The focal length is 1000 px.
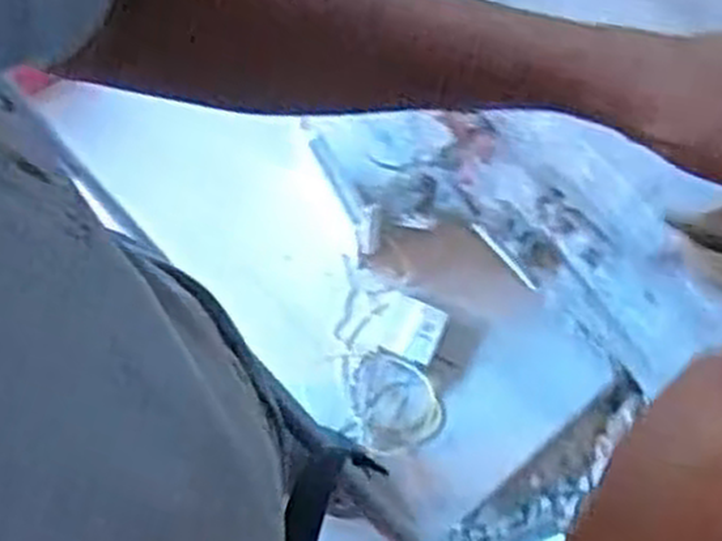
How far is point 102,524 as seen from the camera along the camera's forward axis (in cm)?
31.9

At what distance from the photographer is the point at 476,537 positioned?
4.678ft

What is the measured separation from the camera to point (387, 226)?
1.451 metres

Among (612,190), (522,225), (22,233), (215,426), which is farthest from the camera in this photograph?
(522,225)

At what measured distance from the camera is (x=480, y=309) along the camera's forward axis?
57.54 inches

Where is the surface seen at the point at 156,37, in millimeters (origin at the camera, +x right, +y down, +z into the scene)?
(-100, -114, 483)

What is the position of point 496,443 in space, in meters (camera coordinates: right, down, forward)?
(0.198, 0.253, 1.461)

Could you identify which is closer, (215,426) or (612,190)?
(215,426)

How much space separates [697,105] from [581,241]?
0.858 m

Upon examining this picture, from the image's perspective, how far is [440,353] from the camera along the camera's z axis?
1466mm

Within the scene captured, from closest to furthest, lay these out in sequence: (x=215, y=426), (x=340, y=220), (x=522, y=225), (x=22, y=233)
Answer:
(x=22, y=233) → (x=215, y=426) → (x=522, y=225) → (x=340, y=220)

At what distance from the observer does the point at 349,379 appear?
4.779ft

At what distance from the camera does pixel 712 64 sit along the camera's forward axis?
0.422 m

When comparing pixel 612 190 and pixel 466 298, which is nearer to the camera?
pixel 612 190

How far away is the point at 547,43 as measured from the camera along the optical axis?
0.446 meters

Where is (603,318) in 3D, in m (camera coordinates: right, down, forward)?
(0.338, 0.067, 1.396)

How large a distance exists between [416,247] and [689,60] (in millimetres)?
1030

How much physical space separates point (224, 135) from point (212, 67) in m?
0.935

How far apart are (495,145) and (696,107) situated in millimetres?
843

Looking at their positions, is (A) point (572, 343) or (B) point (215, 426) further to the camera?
(A) point (572, 343)

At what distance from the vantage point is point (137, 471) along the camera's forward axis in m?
0.337

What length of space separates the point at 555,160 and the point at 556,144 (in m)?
0.031

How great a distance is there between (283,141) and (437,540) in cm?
60.5
